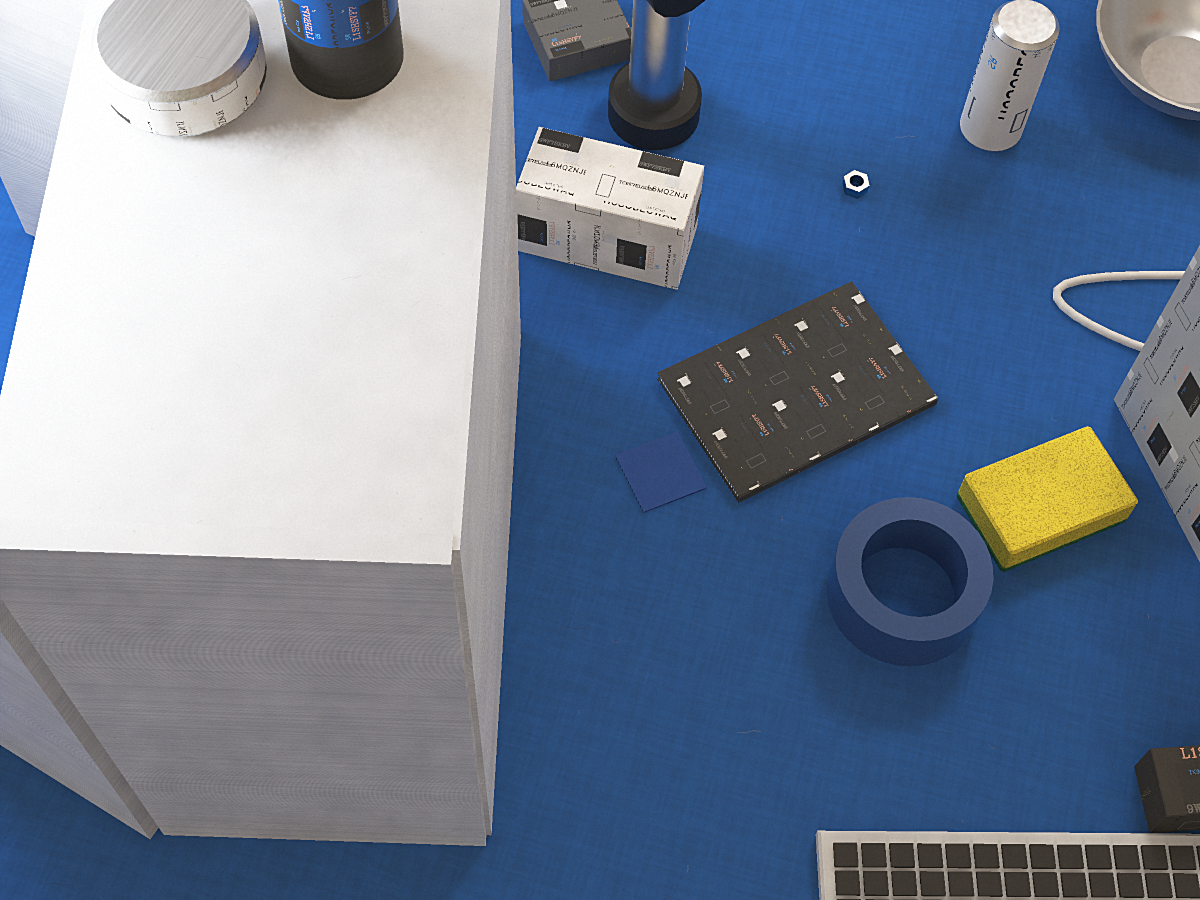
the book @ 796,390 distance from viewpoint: 136 centimetres
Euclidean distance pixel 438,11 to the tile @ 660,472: 48 centimetres
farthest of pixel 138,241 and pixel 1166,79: pixel 1166,79
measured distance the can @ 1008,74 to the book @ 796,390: 31 centimetres
